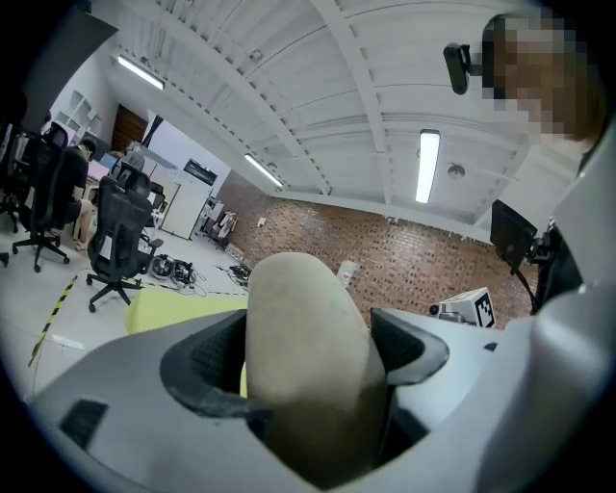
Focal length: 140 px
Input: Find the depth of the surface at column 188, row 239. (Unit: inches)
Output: The depth is 148 inches.
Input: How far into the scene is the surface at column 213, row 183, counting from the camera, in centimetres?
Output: Approximately 619 centimetres.
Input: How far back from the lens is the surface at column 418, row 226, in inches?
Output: Roughly 88 inches.
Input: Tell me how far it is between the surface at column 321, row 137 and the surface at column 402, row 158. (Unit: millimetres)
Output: My estimate is 1279 millimetres.
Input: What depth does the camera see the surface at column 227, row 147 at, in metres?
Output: I'd estimate 3.03 metres.
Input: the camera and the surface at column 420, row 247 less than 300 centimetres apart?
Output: Yes
